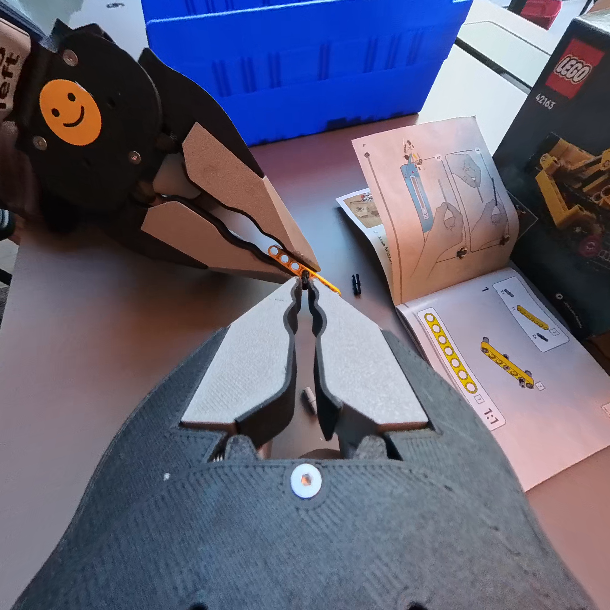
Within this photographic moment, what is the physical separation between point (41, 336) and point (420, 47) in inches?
15.79

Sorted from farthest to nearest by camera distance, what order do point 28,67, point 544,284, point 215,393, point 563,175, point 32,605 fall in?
point 544,284
point 563,175
point 28,67
point 215,393
point 32,605

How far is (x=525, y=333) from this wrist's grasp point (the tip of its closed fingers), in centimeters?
15.6

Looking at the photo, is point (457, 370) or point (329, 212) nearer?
point (457, 370)

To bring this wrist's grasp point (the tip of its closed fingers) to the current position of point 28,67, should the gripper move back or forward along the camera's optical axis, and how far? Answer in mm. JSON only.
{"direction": "back", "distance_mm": 42}

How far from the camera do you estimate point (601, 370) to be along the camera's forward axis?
0.531 ft

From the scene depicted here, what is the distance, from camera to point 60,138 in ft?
0.400

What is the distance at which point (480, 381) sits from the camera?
6.30 inches

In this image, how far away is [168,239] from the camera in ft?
0.477

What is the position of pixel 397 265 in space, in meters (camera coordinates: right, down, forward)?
(0.062, -0.027, 0.172)

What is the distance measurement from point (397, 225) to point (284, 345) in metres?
0.124

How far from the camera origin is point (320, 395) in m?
0.075

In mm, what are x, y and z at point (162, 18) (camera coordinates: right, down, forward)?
(-170, -343, 306)

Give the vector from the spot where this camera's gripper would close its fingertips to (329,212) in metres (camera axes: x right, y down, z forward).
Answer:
(0.023, -0.071, 0.080)

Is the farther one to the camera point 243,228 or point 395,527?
point 243,228

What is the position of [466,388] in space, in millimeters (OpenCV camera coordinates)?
(100, 52, 158)

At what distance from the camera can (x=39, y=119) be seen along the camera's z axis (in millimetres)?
119

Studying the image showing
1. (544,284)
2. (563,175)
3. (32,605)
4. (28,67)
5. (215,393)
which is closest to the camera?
(32,605)

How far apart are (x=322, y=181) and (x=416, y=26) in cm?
15.2

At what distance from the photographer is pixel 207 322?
182 mm

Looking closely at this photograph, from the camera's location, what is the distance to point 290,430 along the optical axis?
5.91 inches

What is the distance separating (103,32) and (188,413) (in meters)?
0.166

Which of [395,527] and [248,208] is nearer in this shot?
[395,527]

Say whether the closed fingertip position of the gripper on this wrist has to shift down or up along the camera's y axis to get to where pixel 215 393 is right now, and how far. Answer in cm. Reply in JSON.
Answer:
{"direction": "down", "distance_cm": 3.9}

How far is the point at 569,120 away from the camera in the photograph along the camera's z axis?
0.144 meters

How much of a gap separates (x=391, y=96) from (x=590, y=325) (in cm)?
28.0

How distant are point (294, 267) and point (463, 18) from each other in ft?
0.947
